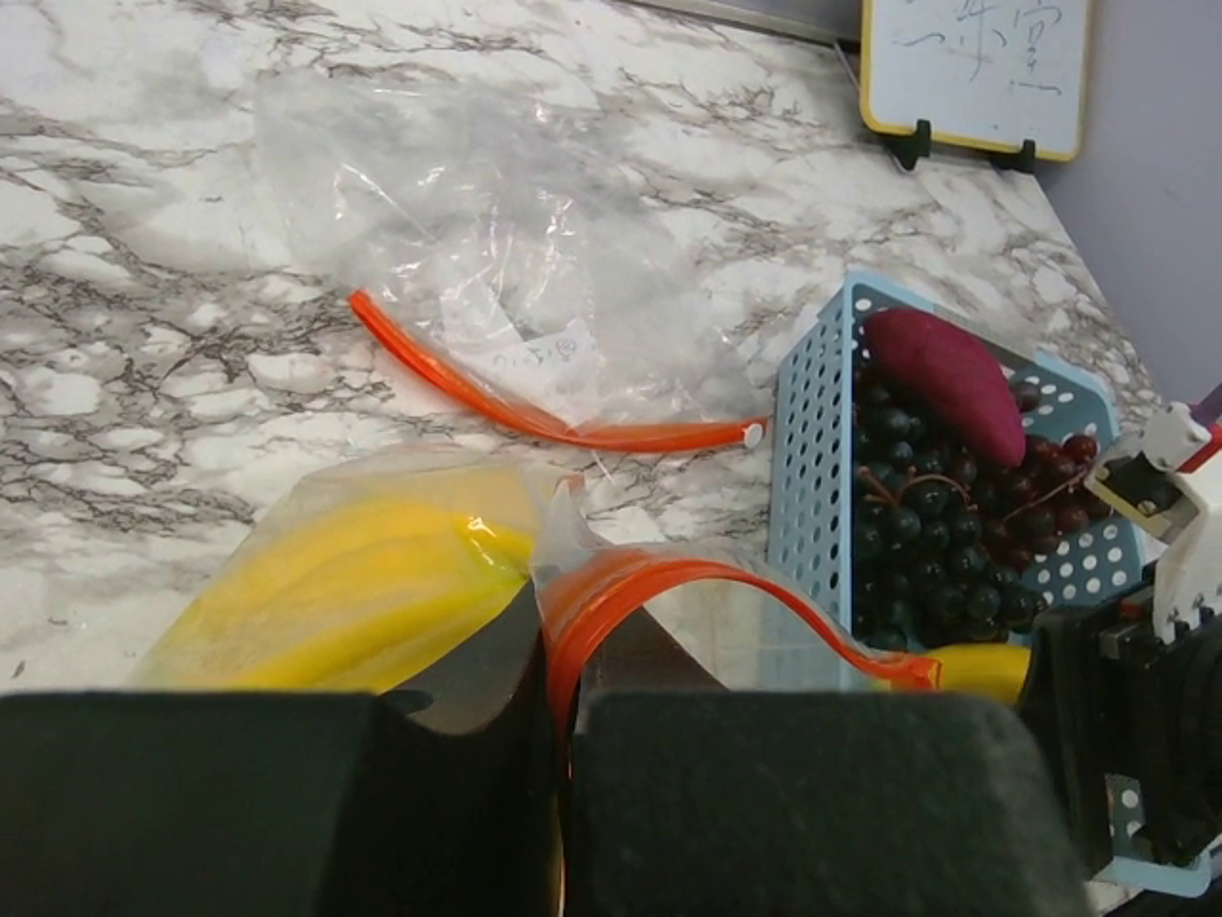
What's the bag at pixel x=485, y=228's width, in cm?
31.3
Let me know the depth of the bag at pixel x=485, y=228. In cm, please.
44.7
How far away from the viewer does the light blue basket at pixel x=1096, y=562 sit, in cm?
43.9
